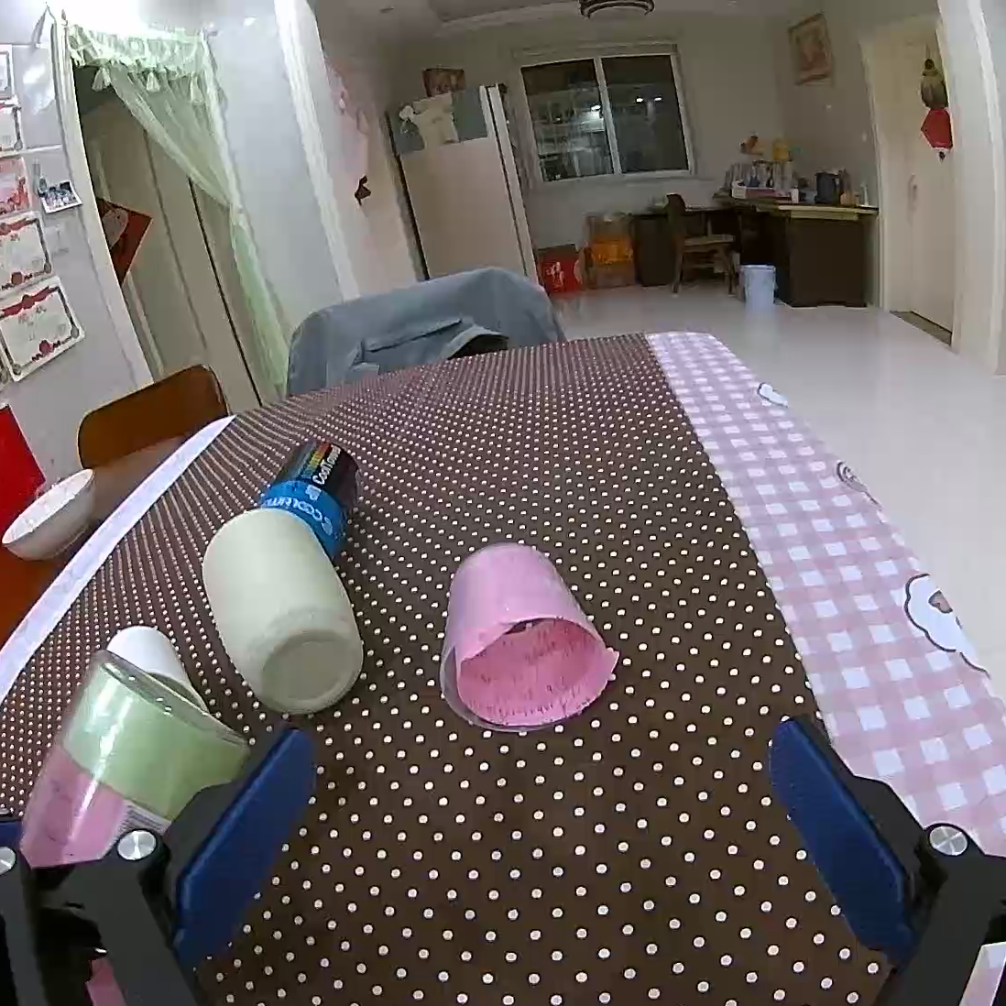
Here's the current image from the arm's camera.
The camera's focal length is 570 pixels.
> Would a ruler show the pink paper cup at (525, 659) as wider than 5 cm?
Yes.
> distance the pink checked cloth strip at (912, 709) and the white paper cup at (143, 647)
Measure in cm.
38.6 cm.
